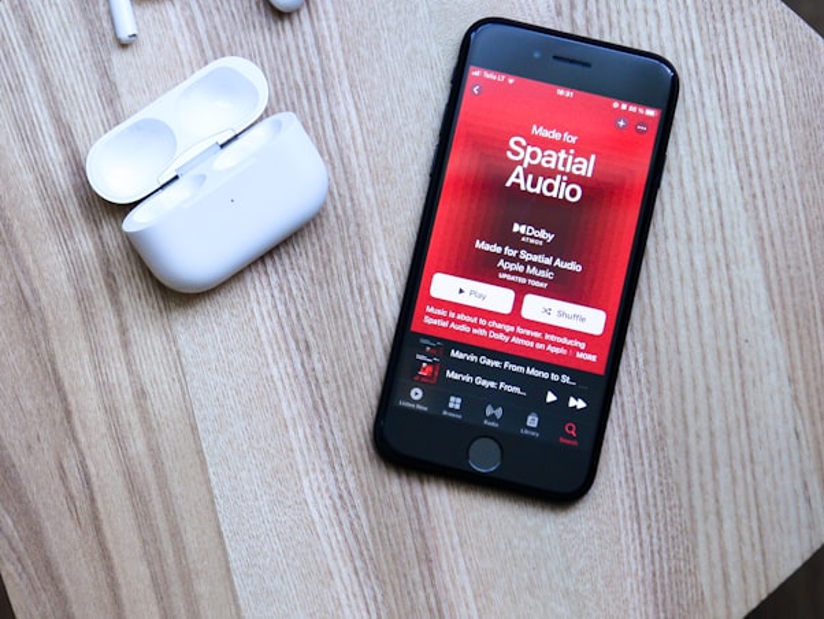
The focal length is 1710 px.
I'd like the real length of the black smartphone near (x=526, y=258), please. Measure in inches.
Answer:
The real-world length of the black smartphone near (x=526, y=258) comes to approximately 5.3 inches.
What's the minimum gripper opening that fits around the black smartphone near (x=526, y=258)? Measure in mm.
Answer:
The black smartphone near (x=526, y=258) is approximately 65 millimeters in width.
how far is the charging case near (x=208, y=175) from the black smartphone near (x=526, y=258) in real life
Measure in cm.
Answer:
The charging case near (x=208, y=175) lies at a distance from the black smartphone near (x=526, y=258) of about 9.8 centimeters.
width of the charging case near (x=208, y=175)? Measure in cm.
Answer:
The charging case near (x=208, y=175) measures 6.0 centimeters across.
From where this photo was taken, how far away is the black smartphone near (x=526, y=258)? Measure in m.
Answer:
The z-distance from the camera to the black smartphone near (x=526, y=258) is 0.508 meters.
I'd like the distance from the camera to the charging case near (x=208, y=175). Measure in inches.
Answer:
The charging case near (x=208, y=175) sits 19.3 inches from the camera.
